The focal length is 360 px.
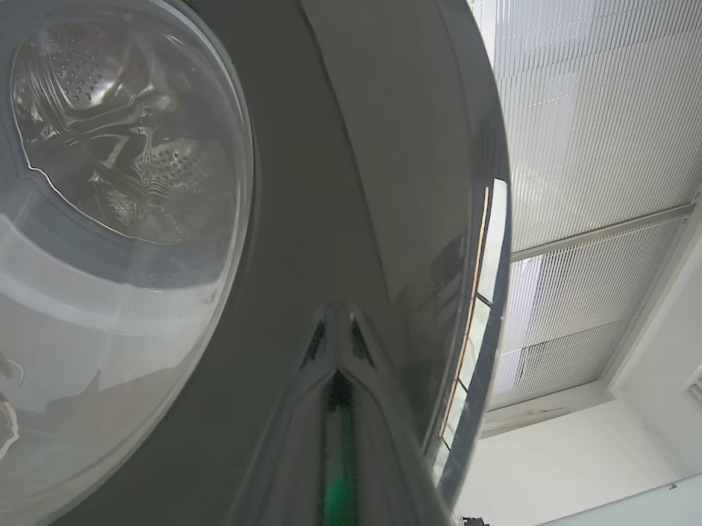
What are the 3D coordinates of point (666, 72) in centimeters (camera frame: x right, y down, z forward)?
(121.5, -73.6, 137.8)

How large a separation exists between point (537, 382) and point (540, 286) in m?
0.90

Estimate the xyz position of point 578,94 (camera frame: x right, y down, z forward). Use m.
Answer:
(0.870, -0.645, 1.388)

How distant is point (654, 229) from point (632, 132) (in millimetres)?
607

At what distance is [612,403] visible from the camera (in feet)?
7.96

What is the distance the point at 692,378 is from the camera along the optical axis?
1.91 meters

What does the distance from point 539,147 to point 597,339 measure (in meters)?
1.46

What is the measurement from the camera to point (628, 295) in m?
2.06

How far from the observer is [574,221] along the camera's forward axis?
1.72 meters

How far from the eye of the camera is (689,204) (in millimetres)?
1753

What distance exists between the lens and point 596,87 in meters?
1.38

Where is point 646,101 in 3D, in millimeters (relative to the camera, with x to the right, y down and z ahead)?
(1174, -646, 1433)

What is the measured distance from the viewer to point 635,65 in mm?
1353

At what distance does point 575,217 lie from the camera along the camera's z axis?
170.7 cm

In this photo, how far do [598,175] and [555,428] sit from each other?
1722 millimetres

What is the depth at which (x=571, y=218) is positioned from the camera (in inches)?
67.32

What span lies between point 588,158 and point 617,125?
0.16 meters

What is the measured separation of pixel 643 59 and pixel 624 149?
348 millimetres
